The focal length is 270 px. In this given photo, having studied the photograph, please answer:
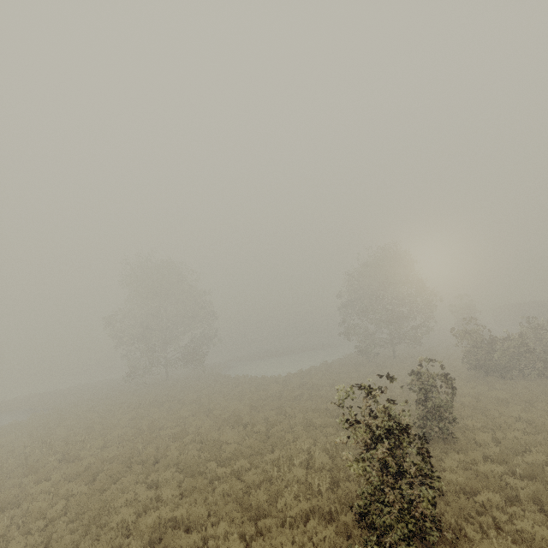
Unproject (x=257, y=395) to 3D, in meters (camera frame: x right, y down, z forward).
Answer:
(-1.45, 10.49, 23.72)

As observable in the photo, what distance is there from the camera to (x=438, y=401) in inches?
464

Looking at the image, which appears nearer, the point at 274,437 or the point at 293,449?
the point at 293,449

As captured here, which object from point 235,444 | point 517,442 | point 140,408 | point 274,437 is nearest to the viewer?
point 517,442

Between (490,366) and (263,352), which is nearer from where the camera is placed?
(490,366)

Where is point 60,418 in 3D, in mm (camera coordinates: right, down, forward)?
(-18237, 12317, 23391)

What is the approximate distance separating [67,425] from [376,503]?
24370 mm

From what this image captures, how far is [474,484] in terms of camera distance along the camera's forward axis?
8141 mm

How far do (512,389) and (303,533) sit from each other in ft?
56.7

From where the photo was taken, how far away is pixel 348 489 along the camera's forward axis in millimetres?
8734

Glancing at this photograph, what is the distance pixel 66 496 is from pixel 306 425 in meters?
11.0

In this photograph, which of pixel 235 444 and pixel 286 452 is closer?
pixel 286 452

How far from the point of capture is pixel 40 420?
75.0ft

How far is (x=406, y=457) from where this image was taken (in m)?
7.30

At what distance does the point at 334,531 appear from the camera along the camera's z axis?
25.2 feet

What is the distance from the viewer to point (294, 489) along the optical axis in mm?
8375

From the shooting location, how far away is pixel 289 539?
22.9ft

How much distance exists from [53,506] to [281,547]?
9.54m

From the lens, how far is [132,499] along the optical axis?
9.82 metres

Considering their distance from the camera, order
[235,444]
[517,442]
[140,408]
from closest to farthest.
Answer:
[517,442] → [235,444] → [140,408]
